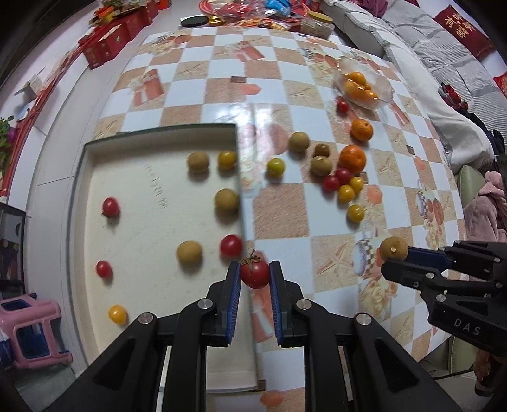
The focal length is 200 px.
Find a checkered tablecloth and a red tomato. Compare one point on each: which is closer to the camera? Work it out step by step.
Checkered tablecloth: pixel (219, 92), depth ≈ 25.4 cm
Red tomato: pixel (255, 274), depth ≈ 11.0 cm
Compare the depths: 11.0 < 25.4
Closer to the camera: red tomato
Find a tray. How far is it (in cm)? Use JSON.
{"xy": [158, 130], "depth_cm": 19.2}
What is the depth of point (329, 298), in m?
0.205
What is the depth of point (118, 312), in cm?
15.4
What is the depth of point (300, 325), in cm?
7.0
